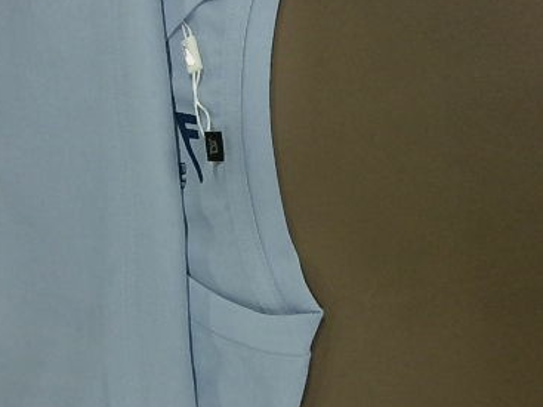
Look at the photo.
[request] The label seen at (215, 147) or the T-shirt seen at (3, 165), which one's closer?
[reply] The label, it seems.
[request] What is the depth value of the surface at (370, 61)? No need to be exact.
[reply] Close to 0.29 m.
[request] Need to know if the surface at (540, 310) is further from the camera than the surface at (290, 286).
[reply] no
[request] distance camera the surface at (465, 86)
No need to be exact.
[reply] Looks like 0.27 m.
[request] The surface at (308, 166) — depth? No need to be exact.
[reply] About 0.30 m.
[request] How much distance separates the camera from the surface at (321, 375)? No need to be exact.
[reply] Around 0.30 m.
